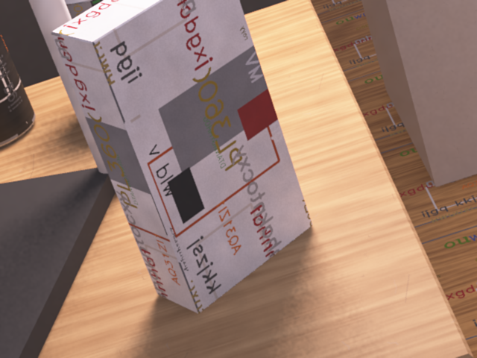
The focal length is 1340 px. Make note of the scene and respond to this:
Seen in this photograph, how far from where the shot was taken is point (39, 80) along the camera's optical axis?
134.1 cm

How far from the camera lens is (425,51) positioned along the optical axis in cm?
220.8

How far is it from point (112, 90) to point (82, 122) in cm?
20.6

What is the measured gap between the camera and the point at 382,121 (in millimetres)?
2595

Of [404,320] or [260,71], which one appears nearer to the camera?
[404,320]

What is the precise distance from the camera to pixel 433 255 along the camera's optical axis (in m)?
2.172

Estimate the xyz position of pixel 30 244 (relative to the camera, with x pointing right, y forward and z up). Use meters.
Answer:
(-0.134, 0.864, -0.042)

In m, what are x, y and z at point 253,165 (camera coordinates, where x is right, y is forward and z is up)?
(0.008, 0.771, 0.008)

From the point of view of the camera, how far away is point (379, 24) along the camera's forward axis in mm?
2385

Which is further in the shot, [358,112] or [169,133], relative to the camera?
[358,112]

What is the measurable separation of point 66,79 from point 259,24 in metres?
0.256

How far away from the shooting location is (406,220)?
31.00 inches

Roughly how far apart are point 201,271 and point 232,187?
5.1 cm

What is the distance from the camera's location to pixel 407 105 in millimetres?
2366

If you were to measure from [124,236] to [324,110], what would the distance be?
0.565ft

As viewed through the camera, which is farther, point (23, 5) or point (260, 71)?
point (23, 5)

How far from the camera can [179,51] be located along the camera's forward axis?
71.9 cm

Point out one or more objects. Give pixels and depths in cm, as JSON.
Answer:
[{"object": "box", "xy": [186, 139], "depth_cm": 73.5}]
